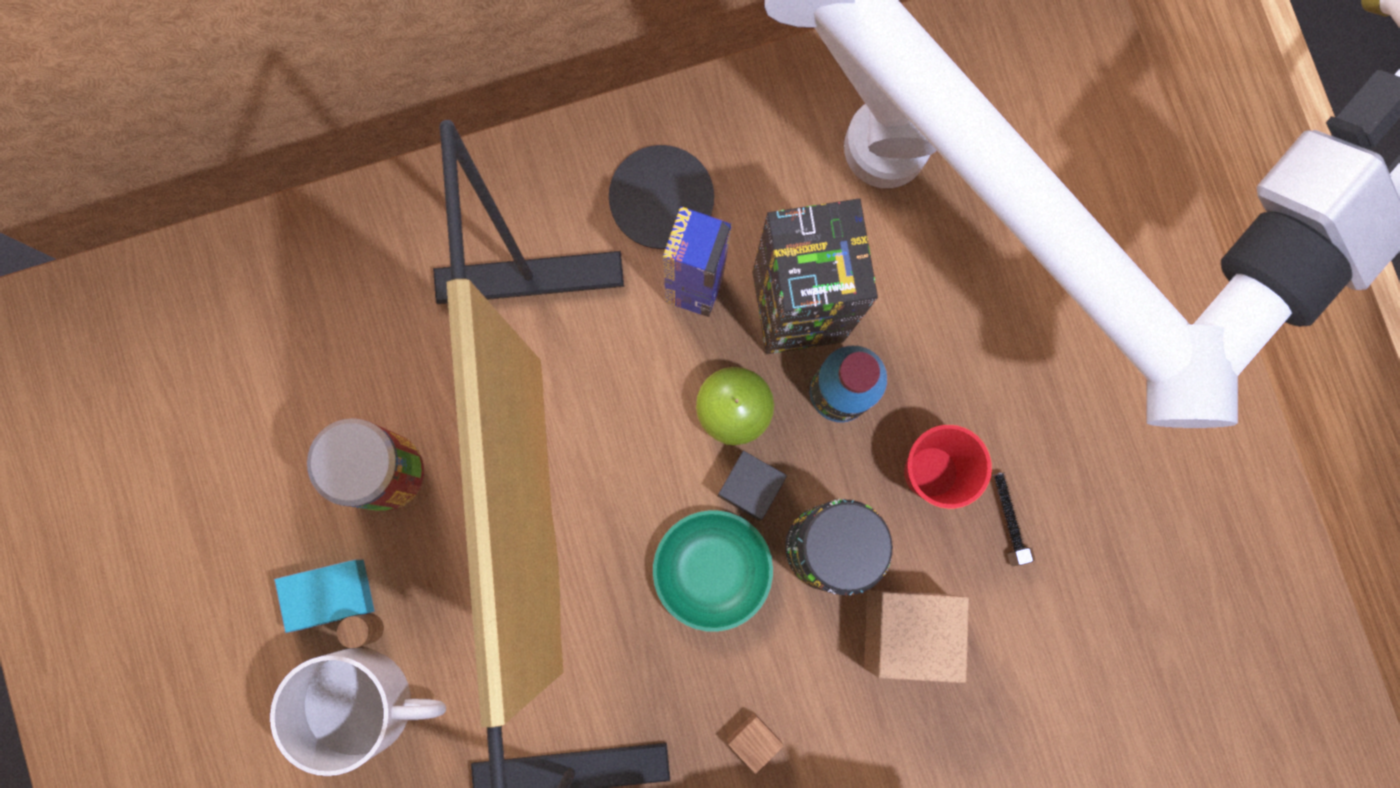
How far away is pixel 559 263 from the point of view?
1123 millimetres

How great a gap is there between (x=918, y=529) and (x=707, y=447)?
0.625ft

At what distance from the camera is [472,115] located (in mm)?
1471

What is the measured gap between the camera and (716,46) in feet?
4.92

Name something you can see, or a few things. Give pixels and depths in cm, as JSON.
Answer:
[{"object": "jar", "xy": [839, 547], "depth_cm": 96.8}, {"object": "coaster", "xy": [658, 193], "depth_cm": 114.0}]

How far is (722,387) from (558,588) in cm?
21.1

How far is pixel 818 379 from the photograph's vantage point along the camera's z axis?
1.05 metres

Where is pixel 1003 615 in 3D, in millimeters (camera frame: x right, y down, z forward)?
(254, 185, 1105)

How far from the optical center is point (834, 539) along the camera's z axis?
96.9 cm

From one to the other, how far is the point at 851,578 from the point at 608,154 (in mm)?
432

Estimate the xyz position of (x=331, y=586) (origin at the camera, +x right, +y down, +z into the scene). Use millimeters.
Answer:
(-298, 156, 1070)

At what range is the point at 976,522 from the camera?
1114 millimetres

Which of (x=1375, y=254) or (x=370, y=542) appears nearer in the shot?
(x=1375, y=254)

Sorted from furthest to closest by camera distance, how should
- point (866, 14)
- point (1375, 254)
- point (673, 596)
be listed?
point (673, 596)
point (1375, 254)
point (866, 14)

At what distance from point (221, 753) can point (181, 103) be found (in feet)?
1.91

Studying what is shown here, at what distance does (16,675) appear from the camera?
1087 mm

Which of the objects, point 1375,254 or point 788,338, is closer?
point 1375,254

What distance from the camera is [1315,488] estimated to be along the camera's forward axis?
1114mm
